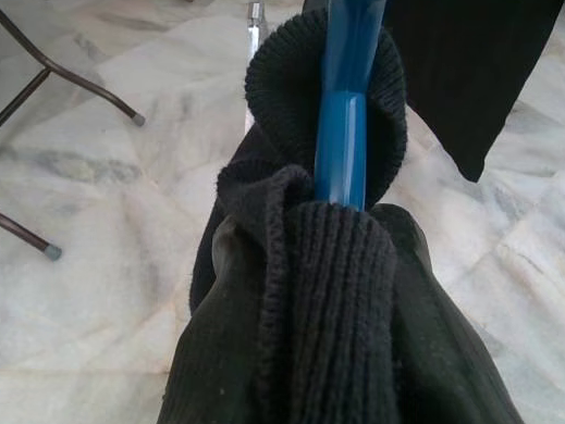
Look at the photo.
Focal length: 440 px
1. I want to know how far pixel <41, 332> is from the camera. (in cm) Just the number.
77.1
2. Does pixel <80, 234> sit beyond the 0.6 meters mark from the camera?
Yes.
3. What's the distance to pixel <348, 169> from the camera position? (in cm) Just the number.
7.7
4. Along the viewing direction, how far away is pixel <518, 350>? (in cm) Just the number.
78.1
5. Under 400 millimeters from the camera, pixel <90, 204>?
No.
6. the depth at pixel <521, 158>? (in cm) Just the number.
105.7
